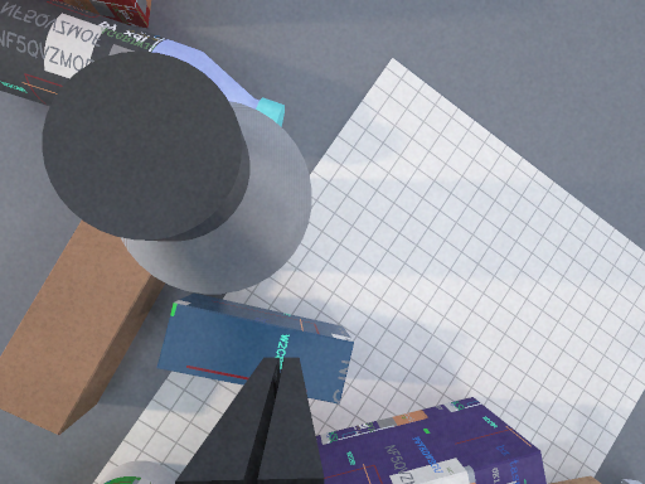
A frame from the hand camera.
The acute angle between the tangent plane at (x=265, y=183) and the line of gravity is 27 deg.
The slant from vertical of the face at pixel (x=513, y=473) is 90 deg.
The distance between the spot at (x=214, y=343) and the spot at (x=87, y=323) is 0.068m.
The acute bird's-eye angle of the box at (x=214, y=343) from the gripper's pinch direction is 14 deg.
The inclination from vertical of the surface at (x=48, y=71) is 55 deg.
